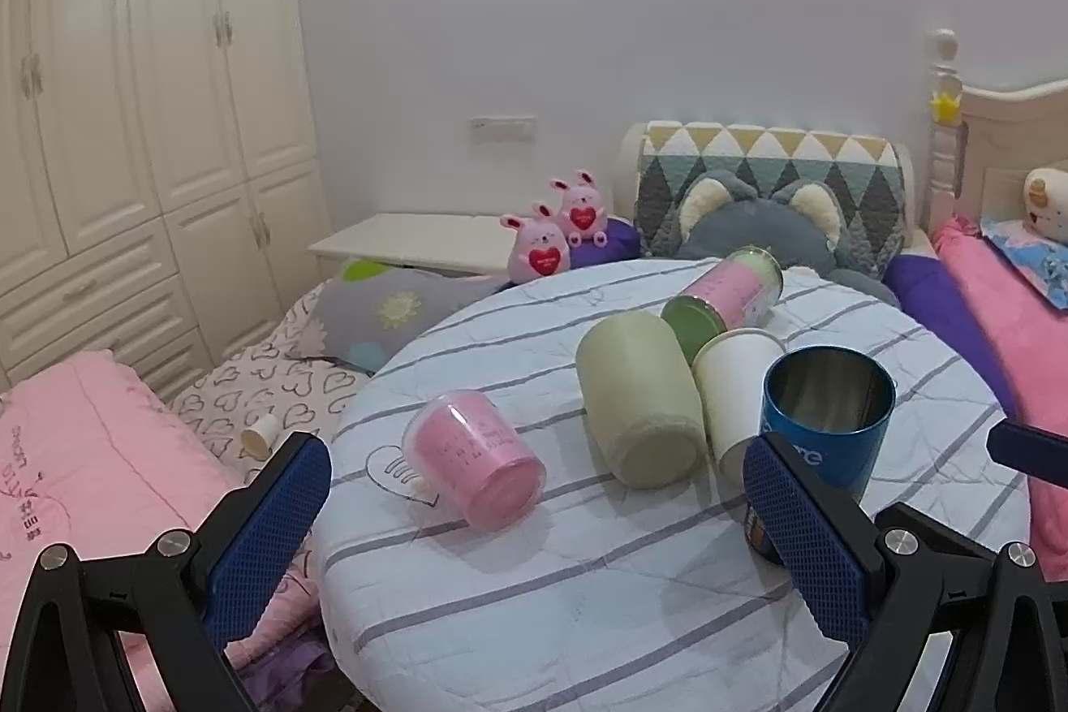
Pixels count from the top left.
To bring the pink cup at pixel column 461, row 440 horizontally closer to the white cup at pixel column 731, row 367, is moving it rightward in the image the wrong way?
no

If the white cup at pixel column 731, row 367 were stacked directly on top of the pink cup at pixel column 461, row 440, which way would the white cup at pixel column 731, row 367 have to shift sideways in the image: left or right?
left

